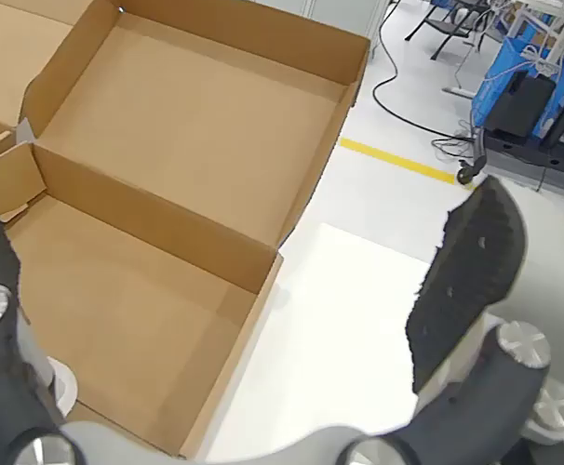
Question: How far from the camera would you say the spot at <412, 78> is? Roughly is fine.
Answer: 280 cm

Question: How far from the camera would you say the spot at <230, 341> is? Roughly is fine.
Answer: 44 cm

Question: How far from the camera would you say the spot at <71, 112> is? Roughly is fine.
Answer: 47 cm

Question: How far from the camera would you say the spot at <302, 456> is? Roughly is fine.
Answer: 7 cm

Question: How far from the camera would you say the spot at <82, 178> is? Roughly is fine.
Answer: 47 cm

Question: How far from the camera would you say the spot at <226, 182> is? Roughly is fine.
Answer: 46 cm

